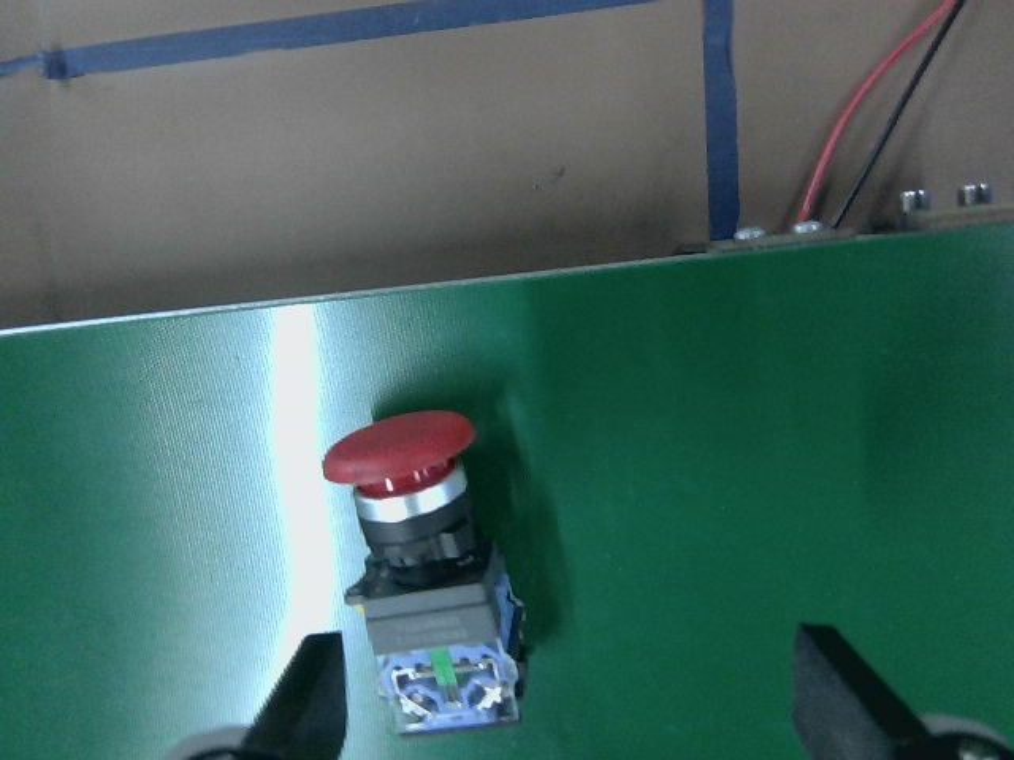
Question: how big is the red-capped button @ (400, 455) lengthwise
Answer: 37 millimeters.

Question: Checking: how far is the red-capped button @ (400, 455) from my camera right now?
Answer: 173 millimeters.

